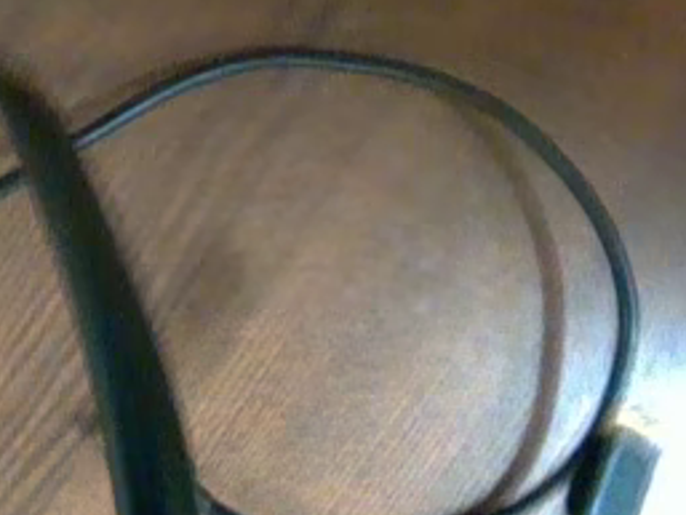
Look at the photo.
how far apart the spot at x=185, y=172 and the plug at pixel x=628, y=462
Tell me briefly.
About 17.0 centimeters, straight-line.
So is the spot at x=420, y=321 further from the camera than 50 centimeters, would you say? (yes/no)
no
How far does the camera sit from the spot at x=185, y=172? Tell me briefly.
26.7 centimeters, roughly.
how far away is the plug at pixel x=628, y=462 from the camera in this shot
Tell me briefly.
Maybe 29.6 centimeters.
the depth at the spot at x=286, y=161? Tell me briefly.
I'd estimate 27.2 centimeters.
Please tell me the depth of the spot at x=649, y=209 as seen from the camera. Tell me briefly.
Estimated at 29.5 centimeters.
